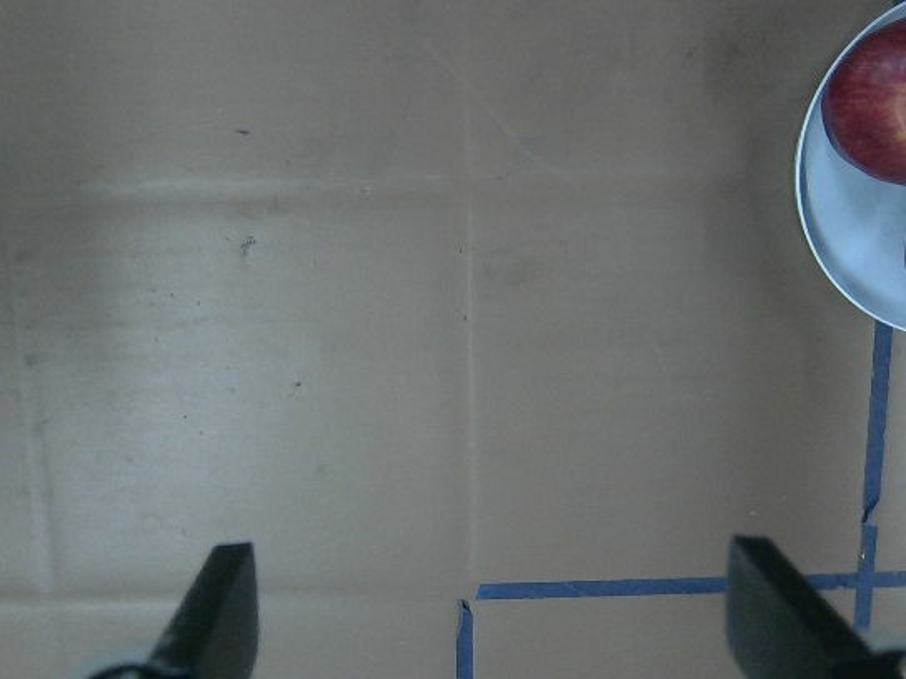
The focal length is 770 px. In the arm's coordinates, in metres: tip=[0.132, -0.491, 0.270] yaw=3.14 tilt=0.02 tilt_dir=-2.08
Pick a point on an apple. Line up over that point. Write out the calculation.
Apple: pixel (890, 97)
Spot straight below the gripper: (450, 345)
Gap right in the image ≈ 0.195 m
Gap up in the image ≈ 0.120 m
Image right, in the arm's axes = (cos(yaw), sin(yaw)) = (cos(3.14), sin(3.14)) = (-1.000, 0.002)
Image up, in the arm's axes = (-sin(yaw), cos(yaw)) = (-0.002, -1.000)
Move = gap right × image right + gap up × image up = 0.195 × (-1.000, 0.002) + 0.120 × (-0.002, -1.000) = (-0.195, -0.120) m
Goal = tip + move = (0.132, -0.491) + (-0.195, -0.120) = (-0.063, -0.611) m
Length of the move = √((-0.195)² + (-0.120)²) = 0.229 m
Lined up already (within 0.02 m)? 0.229 ≥ 0.02, so no
